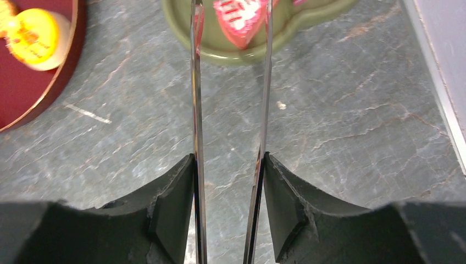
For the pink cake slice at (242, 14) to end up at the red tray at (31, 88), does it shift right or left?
left
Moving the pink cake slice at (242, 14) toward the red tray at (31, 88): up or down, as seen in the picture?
down
